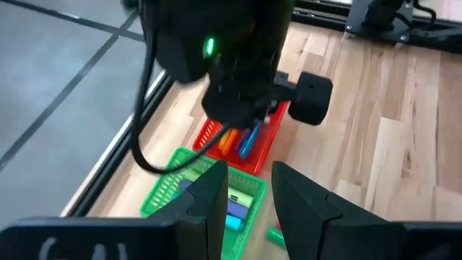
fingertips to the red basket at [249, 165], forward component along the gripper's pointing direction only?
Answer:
0.259 m in the pointing direction.
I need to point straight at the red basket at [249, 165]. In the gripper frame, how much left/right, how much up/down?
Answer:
Move 0.018 m to the right and 0.135 m down.
